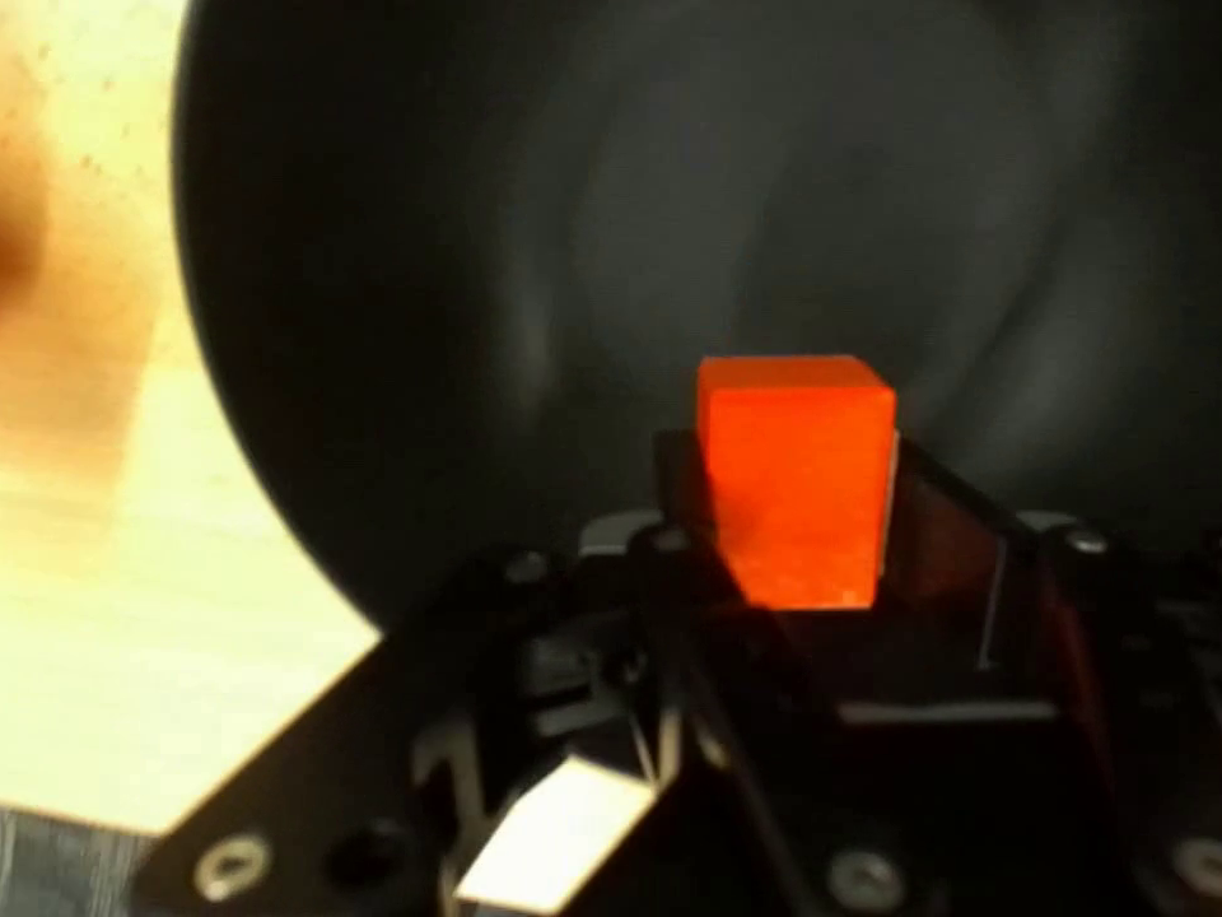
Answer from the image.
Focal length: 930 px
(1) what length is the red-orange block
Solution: Approx. 41 mm.
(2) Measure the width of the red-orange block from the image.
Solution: Approx. 28 mm.
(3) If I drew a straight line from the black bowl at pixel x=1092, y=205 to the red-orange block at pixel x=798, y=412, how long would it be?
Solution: Approx. 74 mm.
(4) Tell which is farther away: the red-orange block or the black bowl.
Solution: The black bowl.
